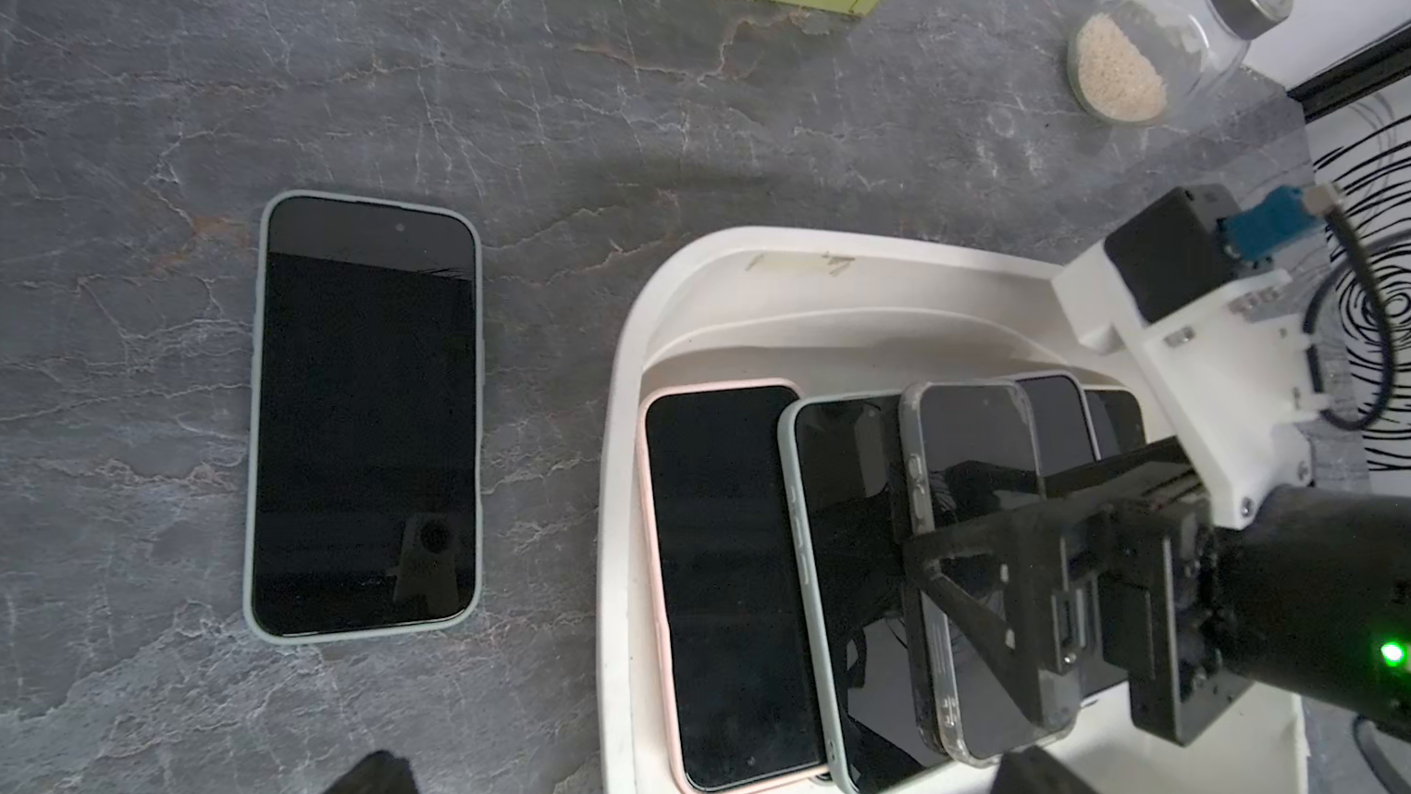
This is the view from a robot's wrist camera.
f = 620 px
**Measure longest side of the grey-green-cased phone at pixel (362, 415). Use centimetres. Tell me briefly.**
I'd say 15.2 cm.

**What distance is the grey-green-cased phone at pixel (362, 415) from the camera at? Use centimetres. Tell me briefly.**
Somewhere near 22.6 cm.

